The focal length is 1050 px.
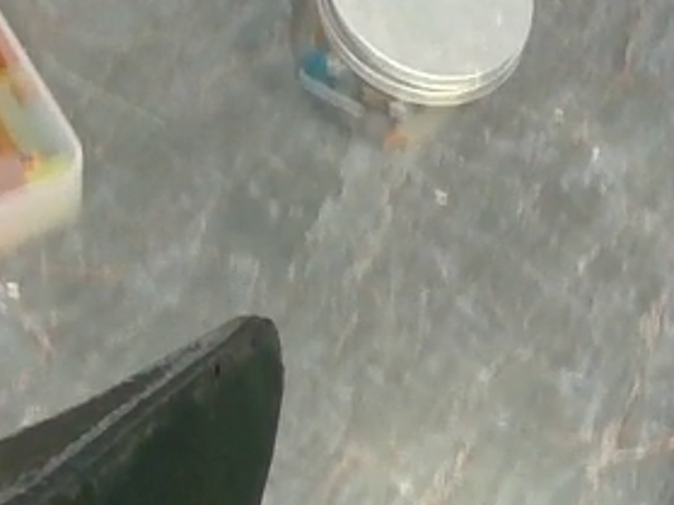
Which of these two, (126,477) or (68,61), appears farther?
(68,61)

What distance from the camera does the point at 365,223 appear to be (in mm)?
437

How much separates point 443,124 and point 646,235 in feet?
0.35

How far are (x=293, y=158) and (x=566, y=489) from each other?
0.17 meters

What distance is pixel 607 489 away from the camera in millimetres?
425

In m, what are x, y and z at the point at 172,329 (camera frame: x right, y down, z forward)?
(-0.057, 0.028, 0.411)

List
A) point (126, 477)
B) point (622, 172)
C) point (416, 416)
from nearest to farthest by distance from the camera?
point (126, 477) < point (416, 416) < point (622, 172)

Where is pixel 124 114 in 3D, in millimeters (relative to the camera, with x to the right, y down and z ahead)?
(-78, -53, 430)

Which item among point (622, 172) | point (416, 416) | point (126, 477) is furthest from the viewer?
point (622, 172)

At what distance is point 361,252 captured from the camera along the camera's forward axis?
43.3 centimetres

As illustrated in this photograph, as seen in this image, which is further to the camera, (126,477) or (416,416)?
(416,416)

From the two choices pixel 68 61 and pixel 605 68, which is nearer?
pixel 68 61

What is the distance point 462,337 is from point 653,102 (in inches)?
6.07

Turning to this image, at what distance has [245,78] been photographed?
0.44 meters

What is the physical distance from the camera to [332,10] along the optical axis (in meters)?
0.39

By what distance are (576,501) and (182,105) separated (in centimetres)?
22.4

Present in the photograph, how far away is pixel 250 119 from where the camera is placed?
1.442 feet

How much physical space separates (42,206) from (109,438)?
28.9 centimetres

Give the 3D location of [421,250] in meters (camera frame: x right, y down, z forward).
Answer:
(0.036, -0.001, 0.438)

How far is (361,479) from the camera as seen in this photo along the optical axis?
0.41 m

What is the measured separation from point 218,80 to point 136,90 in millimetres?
31

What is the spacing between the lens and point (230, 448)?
137 mm

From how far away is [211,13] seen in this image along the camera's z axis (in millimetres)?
449
